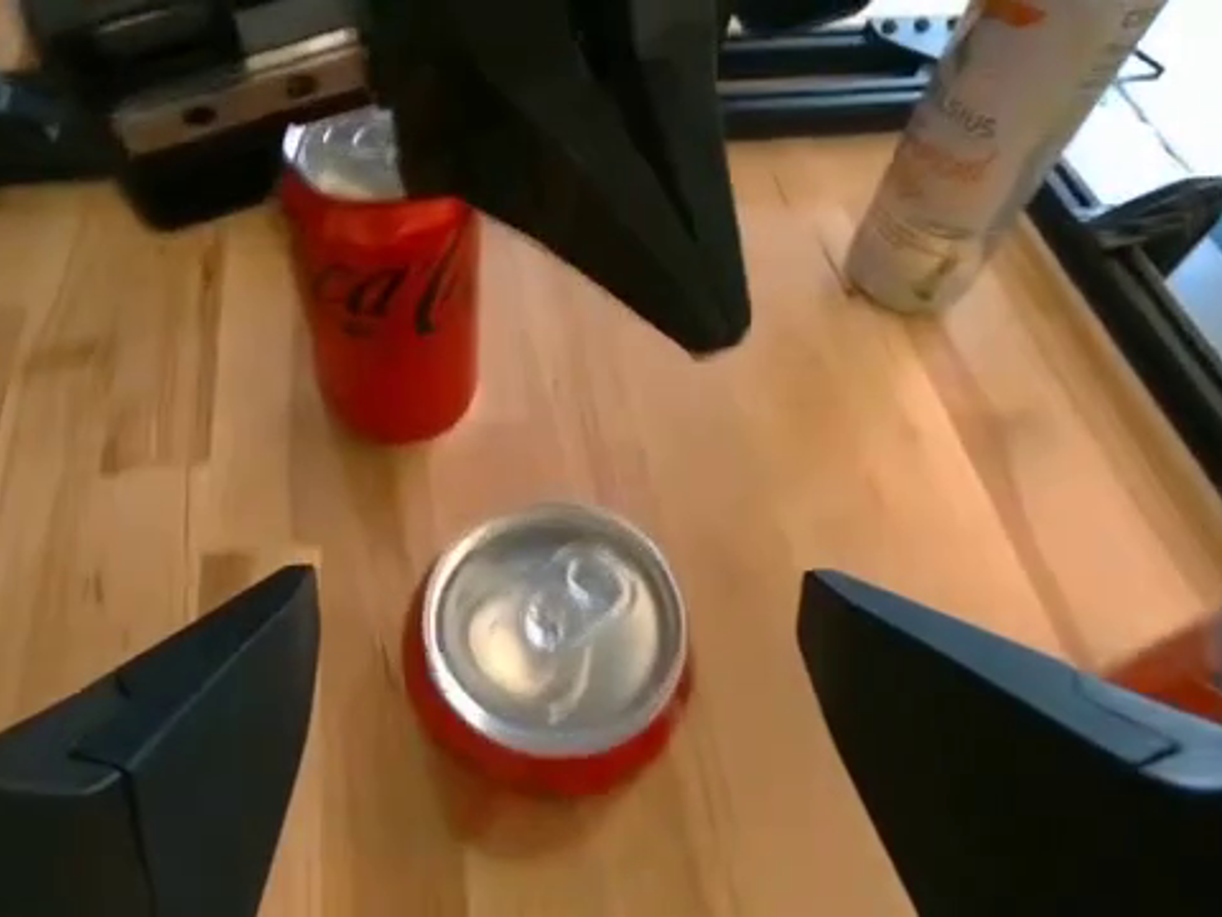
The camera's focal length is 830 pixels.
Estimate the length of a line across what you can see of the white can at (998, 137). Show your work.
Actual size ≈ 5.6 cm
Opposite edges: (930, 89), (1047, 171)
Size in pixels = √((1047 − 930)² + (171 − 89)²) = 143 px
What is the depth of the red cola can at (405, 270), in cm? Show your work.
Actual size ≈ 5.8 cm
Opposite edges: (304, 292), (476, 256)
Size in pixels = √((476 − 304)² + (292 − 256)²) = 176 px
Distance from the camera = focal length × actual size ÷ size in pixels = 830 × 5.8 ÷ 176 = 27.4 cm
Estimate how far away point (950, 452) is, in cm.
34.6
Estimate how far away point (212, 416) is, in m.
0.349
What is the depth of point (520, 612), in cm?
17.5
